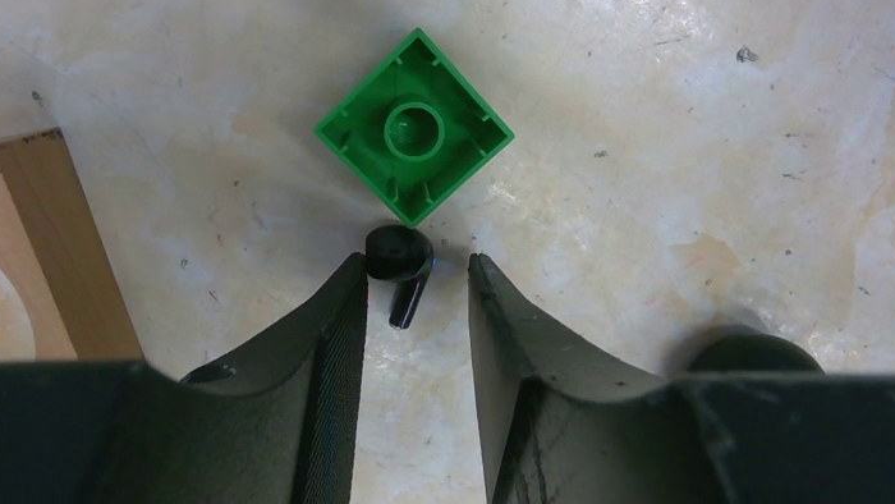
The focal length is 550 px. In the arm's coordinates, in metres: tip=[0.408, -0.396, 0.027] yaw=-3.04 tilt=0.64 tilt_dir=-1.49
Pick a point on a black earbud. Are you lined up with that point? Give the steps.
Black earbud: pixel (395, 266)
Going straight down, the gripper lands at: (419, 268)
Offset right in the image ≈ -0.006 m
Offset up in the image ≈ 0.003 m
Image right, in the arm's axes = (cos(yaw), sin(yaw)) = (cos(-3.04), sin(-3.04)) = (-0.995, -0.101)
Image up, in the arm's axes = (-sin(yaw), cos(yaw)) = (0.101, -0.995)
Move = offset right · image right + offset up · image up = -0.006 · (-0.995, -0.101) + 0.003 · (0.101, -0.995) = (0.006, -0.002) m
Target = tip + move = (0.408, -0.396) + (0.006, -0.002) = (0.414, -0.398) m
Length of the move = √(0.006² + (-0.002)²) = 0.006 m
Lined up (within 0.02 m)? 0.006 < 0.02, so yes
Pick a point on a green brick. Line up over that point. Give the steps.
Green brick: pixel (413, 128)
Going straight down, the gripper lands at: (419, 268)
Offset right in the image ≈ -0.002 m
Offset up in the image ≈ 0.039 m
Image right, in the arm's axes = (cos(yaw), sin(yaw)) = (cos(-3.04), sin(-3.04)) = (-0.995, -0.101)
Image up, in the arm's axes = (-sin(yaw), cos(yaw)) = (0.101, -0.995)
Move = offset right · image right + offset up · image up = -0.002 · (-0.995, -0.101) + 0.039 · (0.101, -0.995) = (0.006, -0.039) m
Target = tip + move = (0.408, -0.396) + (0.006, -0.039) = (0.414, -0.435) m
Length of the move = √(0.006² + (-0.039)²) = 0.039 m
Lined up before moving (within 0.02 m)? 0.039 ≥ 0.02, so no
